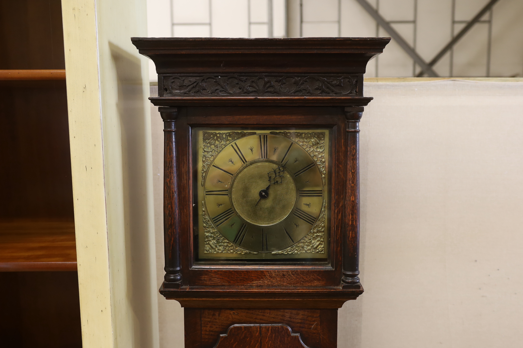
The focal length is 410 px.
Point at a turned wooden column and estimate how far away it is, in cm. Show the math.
Location: (170, 200)
Edges: (169, 108), (172, 288)
Apparent span = √((172 - 169)² + (288 - 108)²) = 180 px
True span ≈ 36.5 cm
Distance = focal length × true span / apparent span = 410 × 36.5 / 180 = 83.1 cm
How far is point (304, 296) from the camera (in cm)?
85.3
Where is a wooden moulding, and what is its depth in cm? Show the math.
Location: (262, 296)
Edges: (160, 291), (359, 294)
Apparent span = √((359 - 160)² + (294 - 291)²) = 199 px
True span ≈ 41.1 cm
Distance = focal length × true span / apparent span = 410 × 41.1 / 199 = 84.7 cm
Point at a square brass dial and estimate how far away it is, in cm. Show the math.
Location: (261, 194)
Edges: (193, 167), (326, 219)
Apparent span = √((326 - 193)² + (219 - 167)²) = 143 px
True span ≈ 29.5 cm
Distance = focal length × true span / apparent span = 410 × 29.5 / 143 = 84.6 cm
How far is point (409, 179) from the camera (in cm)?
111.7
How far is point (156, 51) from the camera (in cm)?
78.1
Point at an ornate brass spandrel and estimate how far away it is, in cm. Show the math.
Location: (217, 238)
Edges: (201, 202), (242, 254)
Apparent span = √((242 - 201)² + (254 - 202)²) = 66 px
True span ≈ 13.8 cm
Distance = focal length × true span / apparent span = 410 × 13.8 / 66 = 85.7 cm
